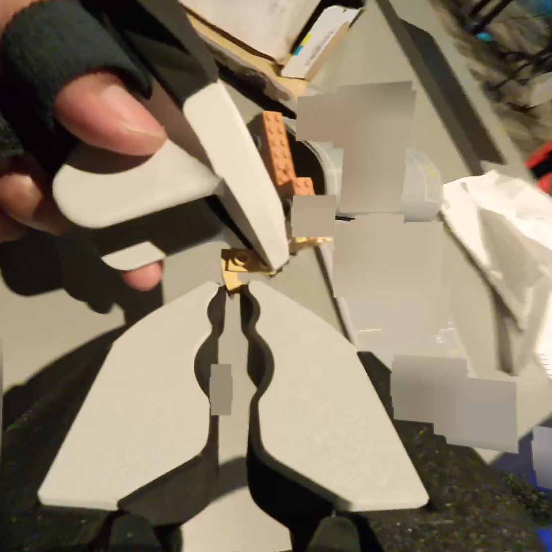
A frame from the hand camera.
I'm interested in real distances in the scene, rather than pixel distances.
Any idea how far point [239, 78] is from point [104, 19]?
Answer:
9.5in
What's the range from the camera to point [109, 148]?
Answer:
4.3in
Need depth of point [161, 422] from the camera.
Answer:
2.8in
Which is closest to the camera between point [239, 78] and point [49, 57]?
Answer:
point [49, 57]
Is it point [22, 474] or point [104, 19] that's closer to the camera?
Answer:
point [22, 474]
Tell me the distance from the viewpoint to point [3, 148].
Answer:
4.4in
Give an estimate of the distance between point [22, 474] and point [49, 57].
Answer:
3.8in
